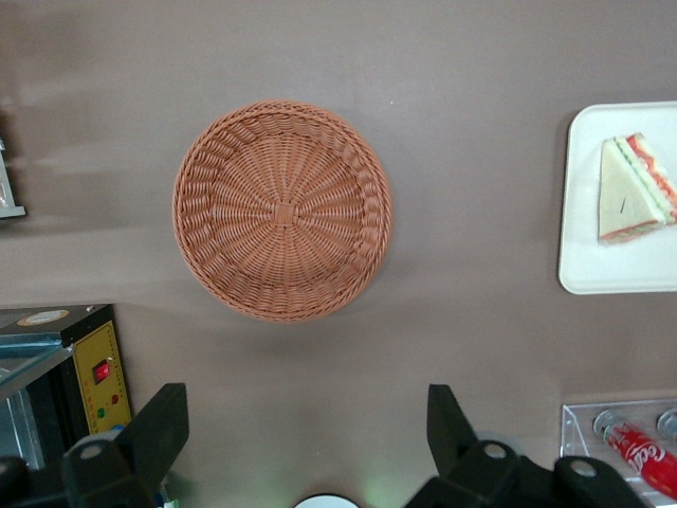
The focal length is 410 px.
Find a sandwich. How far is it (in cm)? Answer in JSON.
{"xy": [638, 196], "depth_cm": 51.0}
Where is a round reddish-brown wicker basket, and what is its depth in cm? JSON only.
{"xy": [282, 211], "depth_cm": 58.3}
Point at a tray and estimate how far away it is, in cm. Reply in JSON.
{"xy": [640, 265], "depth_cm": 59.9}
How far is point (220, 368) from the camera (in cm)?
65.2
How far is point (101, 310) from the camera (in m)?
0.600
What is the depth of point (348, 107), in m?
0.564
